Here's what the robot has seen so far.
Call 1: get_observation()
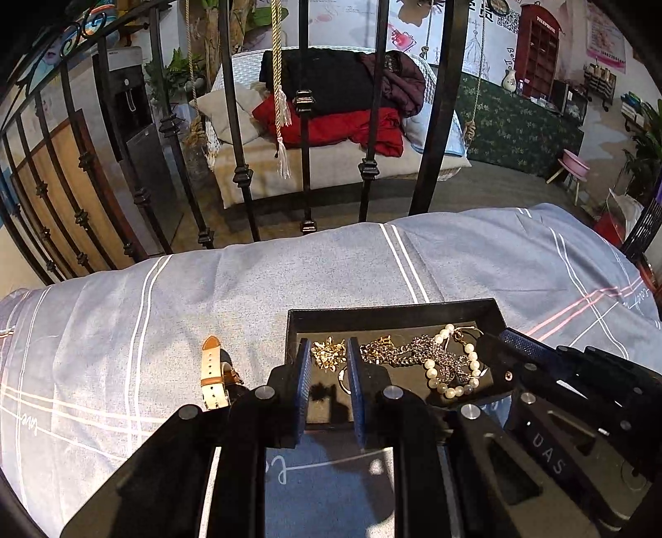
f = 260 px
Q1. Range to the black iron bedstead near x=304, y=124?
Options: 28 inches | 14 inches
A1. 14 inches

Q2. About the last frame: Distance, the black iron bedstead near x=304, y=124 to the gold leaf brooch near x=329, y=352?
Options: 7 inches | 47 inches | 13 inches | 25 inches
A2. 13 inches

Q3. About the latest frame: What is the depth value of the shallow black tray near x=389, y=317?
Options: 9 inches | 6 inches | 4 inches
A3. 9 inches

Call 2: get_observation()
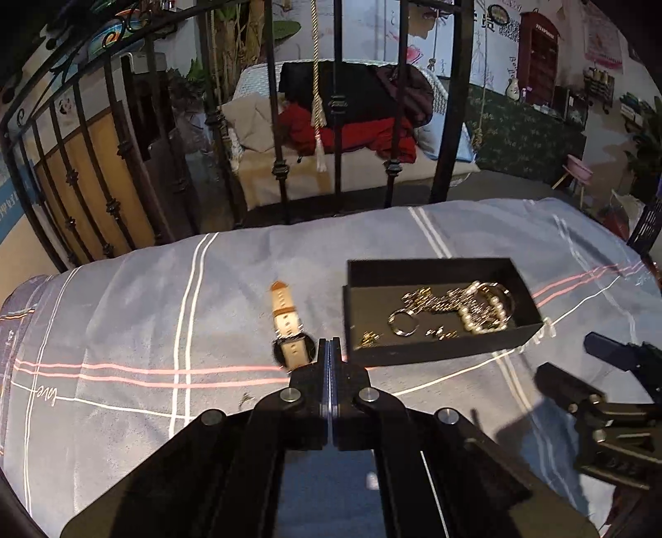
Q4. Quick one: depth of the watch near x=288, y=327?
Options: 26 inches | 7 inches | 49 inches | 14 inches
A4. 7 inches

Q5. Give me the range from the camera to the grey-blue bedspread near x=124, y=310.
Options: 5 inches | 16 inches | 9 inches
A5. 9 inches

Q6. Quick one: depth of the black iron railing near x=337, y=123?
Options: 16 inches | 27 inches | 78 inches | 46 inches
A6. 16 inches

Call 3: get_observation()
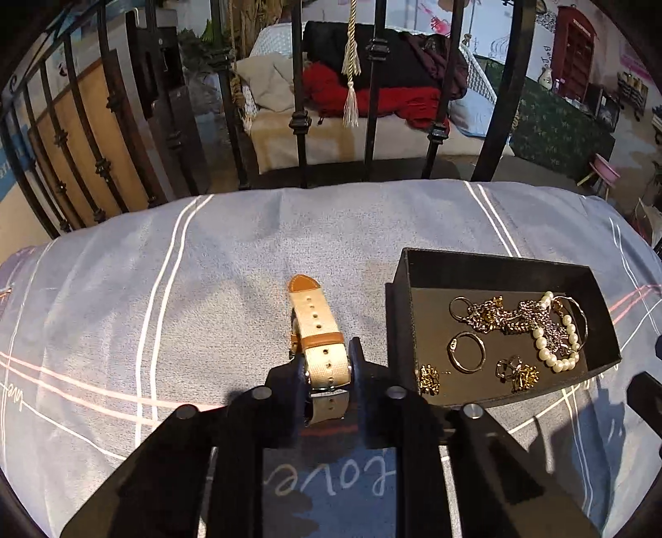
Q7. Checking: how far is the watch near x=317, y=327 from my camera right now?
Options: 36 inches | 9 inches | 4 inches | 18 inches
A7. 4 inches

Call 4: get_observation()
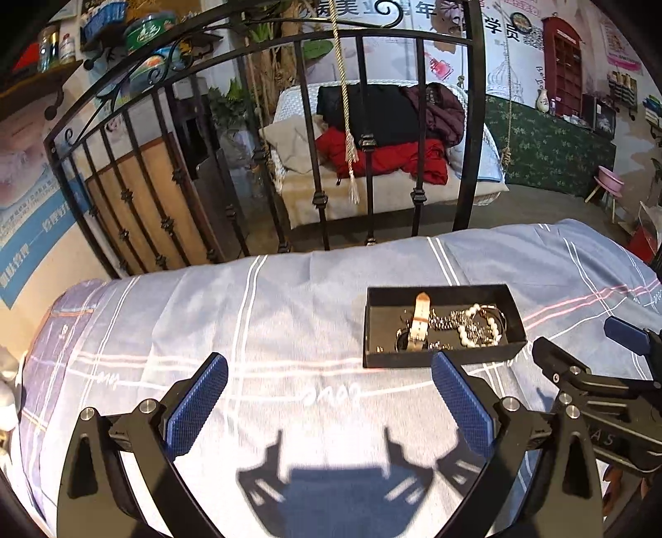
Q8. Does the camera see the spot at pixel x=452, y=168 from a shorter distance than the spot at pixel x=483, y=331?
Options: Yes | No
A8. No

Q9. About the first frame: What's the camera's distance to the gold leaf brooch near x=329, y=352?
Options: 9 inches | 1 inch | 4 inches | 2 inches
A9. 9 inches

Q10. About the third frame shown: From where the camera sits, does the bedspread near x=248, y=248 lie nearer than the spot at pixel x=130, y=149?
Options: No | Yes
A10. Yes

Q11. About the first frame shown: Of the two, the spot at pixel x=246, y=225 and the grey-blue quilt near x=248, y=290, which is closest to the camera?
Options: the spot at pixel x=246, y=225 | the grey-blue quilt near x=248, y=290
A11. the grey-blue quilt near x=248, y=290

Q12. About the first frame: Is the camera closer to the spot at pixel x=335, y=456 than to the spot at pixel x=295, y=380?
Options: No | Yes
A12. No

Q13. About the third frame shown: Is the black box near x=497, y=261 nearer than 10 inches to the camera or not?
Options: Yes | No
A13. Yes

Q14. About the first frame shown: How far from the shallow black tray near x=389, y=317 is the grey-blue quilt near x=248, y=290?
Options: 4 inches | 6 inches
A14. 6 inches

